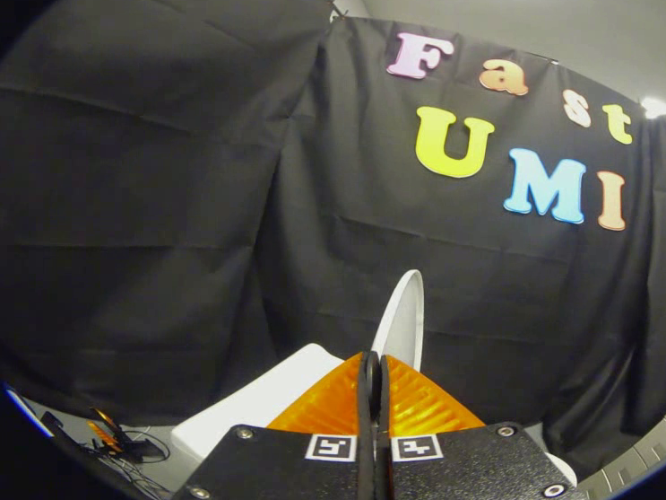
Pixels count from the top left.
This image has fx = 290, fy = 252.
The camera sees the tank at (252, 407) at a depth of 285 millimetres.
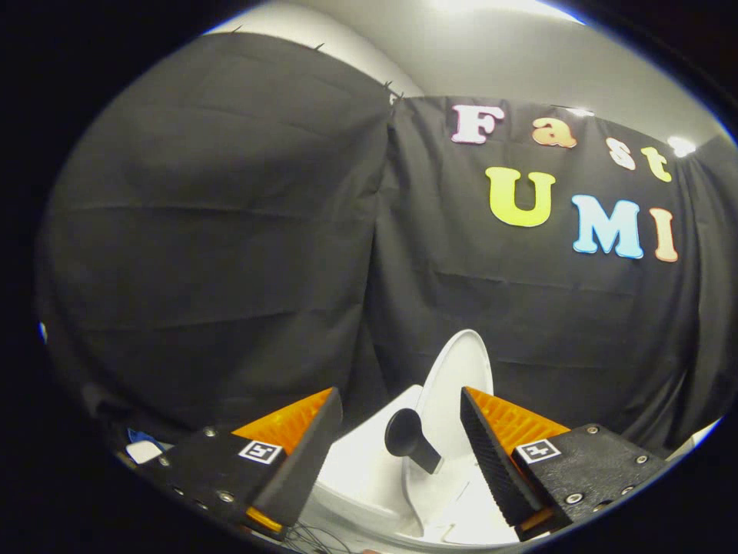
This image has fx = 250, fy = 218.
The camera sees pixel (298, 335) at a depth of 805 millimetres.
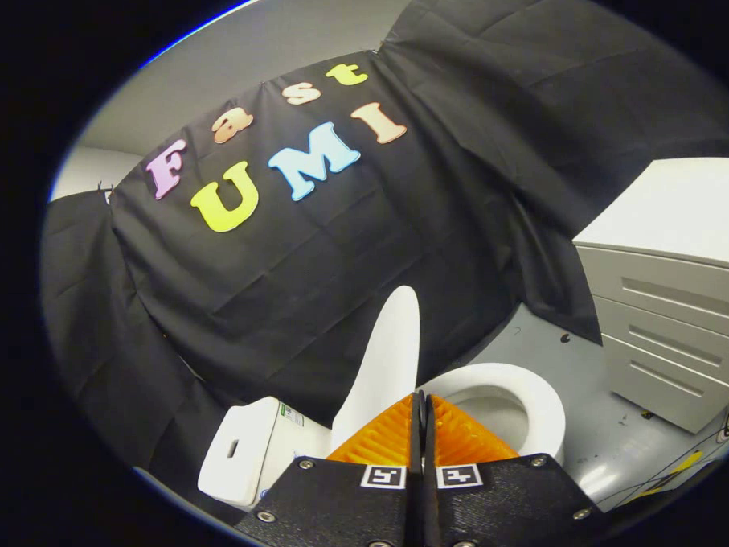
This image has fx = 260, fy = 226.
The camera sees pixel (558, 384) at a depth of 574 millimetres.
